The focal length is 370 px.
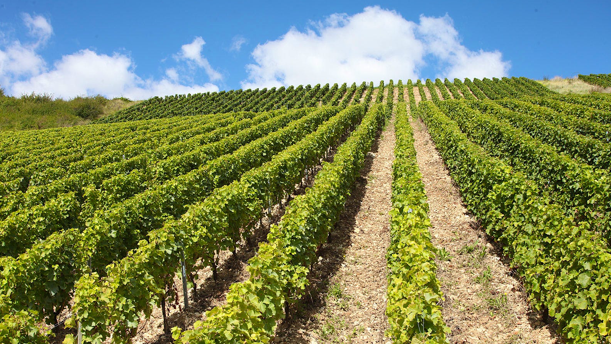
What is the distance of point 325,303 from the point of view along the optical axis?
7.48 meters

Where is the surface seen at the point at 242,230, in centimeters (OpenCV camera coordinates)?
(-191, 178, 1115)

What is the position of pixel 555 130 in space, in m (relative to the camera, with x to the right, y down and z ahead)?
(11.85, -1.97, 17.39)

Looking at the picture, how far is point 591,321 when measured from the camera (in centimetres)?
523

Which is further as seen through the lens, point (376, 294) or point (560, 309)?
point (376, 294)

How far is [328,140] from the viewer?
1911 centimetres

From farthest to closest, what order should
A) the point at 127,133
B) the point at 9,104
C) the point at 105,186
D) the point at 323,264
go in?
1. the point at 9,104
2. the point at 127,133
3. the point at 105,186
4. the point at 323,264

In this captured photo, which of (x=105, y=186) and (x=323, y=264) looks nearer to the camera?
(x=323, y=264)

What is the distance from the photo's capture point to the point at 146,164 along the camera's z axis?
17.2m

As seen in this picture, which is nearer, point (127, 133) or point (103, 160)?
point (103, 160)

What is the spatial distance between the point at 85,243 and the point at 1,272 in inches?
60.6

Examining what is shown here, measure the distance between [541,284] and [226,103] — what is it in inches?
2244

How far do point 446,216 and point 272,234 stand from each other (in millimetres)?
6375

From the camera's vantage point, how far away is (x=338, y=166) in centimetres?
1170

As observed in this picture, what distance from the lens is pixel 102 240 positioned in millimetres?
8042

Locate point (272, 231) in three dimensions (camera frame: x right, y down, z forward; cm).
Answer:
(-64, 116, 717)

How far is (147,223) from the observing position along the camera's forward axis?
966 centimetres

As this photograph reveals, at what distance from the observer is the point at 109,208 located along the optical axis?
968 cm

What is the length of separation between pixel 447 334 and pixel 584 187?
6522 mm

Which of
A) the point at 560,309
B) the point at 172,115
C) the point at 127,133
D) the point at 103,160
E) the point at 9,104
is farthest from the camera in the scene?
the point at 9,104

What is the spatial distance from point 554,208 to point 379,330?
167 inches

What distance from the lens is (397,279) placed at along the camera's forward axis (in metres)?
5.90

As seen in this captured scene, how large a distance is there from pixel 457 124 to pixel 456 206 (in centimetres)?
1506
